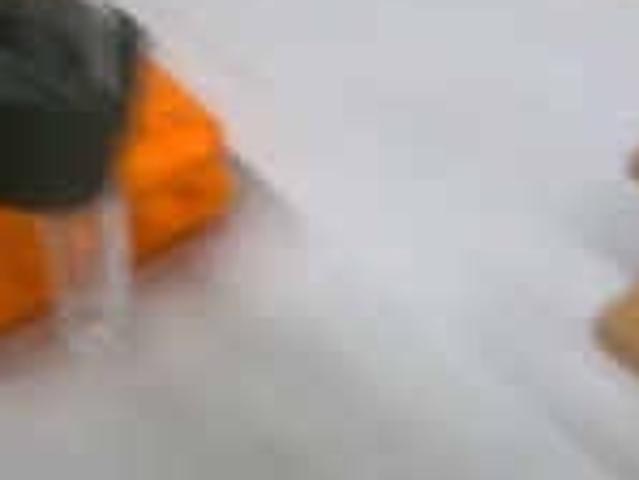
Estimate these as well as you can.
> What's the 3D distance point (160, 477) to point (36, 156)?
178 millimeters.
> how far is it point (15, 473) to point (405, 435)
124 millimeters.
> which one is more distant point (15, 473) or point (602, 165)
Point (602, 165).
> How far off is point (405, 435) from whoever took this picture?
295 millimeters.
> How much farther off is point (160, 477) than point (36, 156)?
155 millimeters.
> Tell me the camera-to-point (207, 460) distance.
295 millimeters.
